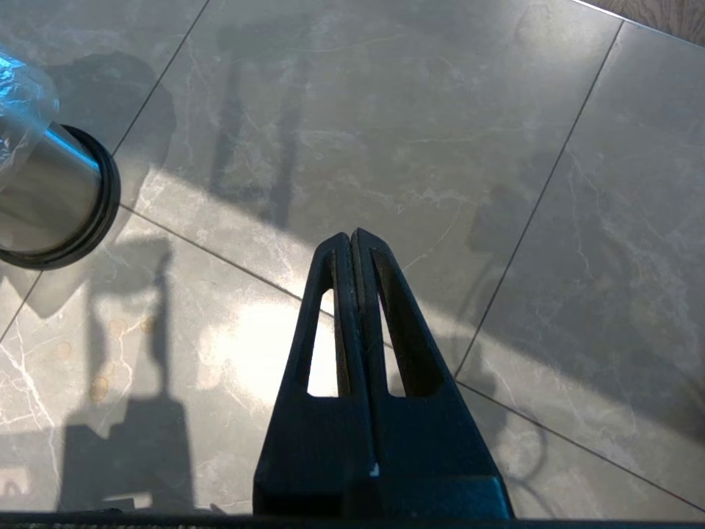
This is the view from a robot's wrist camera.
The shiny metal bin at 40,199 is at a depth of 54.2 centimeters.
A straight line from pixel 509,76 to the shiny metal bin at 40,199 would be 65.7 centimeters long.
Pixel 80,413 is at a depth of 61.6 centimeters.
